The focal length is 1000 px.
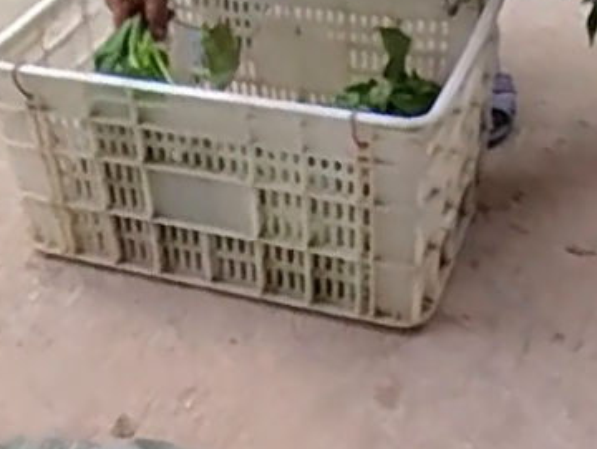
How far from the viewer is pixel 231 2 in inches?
55.86

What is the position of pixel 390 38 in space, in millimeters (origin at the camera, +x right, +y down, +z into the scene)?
(125, -253, 1368)

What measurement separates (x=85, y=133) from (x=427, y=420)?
53.5 centimetres

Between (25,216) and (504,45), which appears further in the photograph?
(504,45)

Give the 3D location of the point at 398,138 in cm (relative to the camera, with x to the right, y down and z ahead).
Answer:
(10.9, -9.4, 109.1)

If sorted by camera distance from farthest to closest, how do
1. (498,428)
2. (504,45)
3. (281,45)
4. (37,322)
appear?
(504,45)
(281,45)
(37,322)
(498,428)

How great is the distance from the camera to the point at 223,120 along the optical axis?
45.22 inches

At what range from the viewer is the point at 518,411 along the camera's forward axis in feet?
3.696

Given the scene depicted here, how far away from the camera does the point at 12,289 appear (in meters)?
1.342

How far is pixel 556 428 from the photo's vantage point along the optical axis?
1103mm

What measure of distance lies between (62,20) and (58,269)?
33.6 centimetres

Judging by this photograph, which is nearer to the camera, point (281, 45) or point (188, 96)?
point (188, 96)

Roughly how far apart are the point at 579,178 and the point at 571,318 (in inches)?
12.06

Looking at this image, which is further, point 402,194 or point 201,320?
point 201,320

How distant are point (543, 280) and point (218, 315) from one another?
0.425 m

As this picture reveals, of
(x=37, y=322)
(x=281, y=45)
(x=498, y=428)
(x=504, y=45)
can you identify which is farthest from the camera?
(x=504, y=45)

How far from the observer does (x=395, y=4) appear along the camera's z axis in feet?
4.397

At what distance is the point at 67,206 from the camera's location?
1.307 metres

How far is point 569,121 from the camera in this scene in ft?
5.227

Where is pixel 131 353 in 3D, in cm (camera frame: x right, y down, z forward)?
(-20.5, 15.9, 122.4)

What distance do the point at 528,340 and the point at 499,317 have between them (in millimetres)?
52

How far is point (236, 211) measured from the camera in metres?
1.228

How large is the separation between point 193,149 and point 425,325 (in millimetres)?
360
